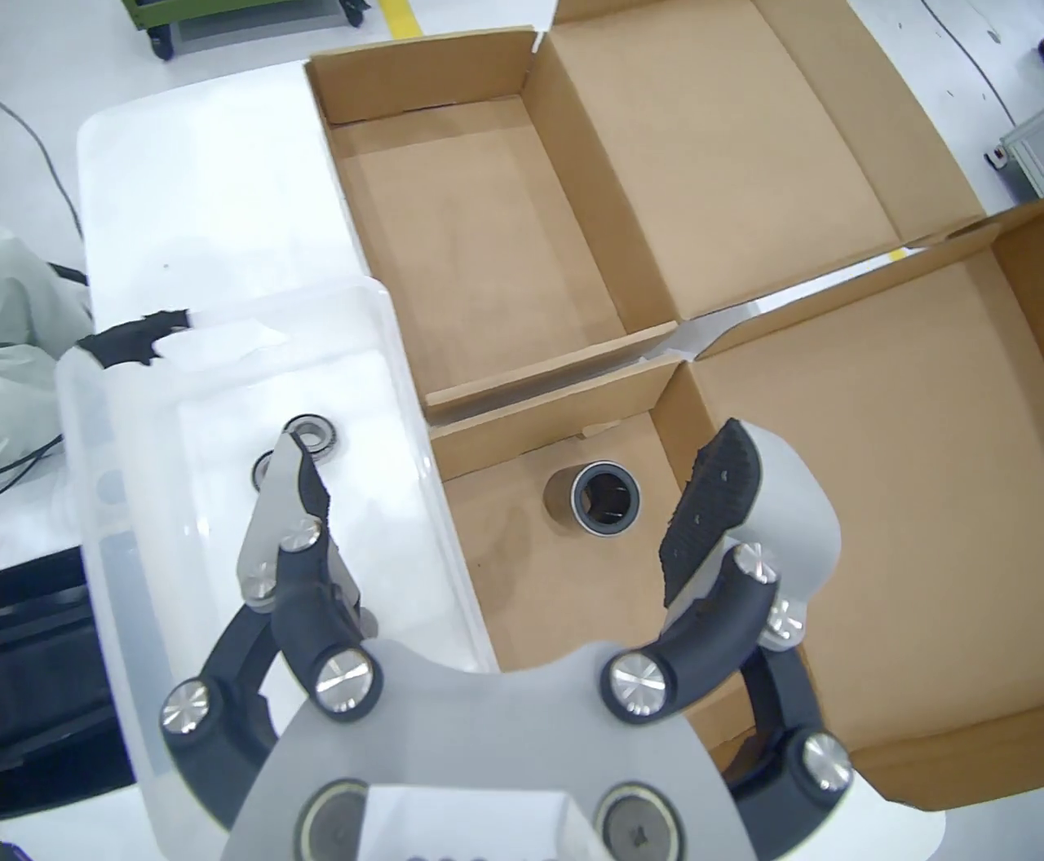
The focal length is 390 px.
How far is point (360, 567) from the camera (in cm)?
29.8
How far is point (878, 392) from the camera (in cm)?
23.5
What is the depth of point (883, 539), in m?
0.237
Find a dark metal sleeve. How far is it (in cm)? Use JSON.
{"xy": [602, 501], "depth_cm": 29.2}
